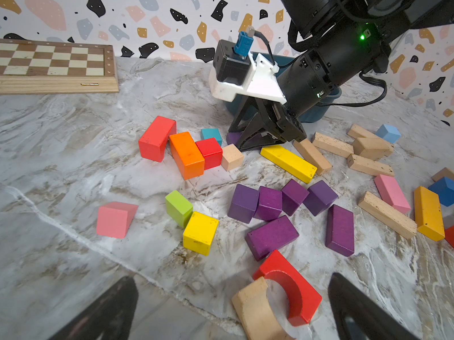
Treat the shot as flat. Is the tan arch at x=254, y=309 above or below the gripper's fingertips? Below
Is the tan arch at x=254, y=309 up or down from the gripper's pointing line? Down
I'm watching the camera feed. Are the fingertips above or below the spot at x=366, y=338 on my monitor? Above
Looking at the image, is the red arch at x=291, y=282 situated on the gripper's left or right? Right
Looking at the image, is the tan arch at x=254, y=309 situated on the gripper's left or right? Right
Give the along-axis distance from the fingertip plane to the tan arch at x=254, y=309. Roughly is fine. 0.04 meters
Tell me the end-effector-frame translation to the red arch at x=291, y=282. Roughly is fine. Right: 0.06 meters, down: 0.08 meters and forward: 0.06 meters
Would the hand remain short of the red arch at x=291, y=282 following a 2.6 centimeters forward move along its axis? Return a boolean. True
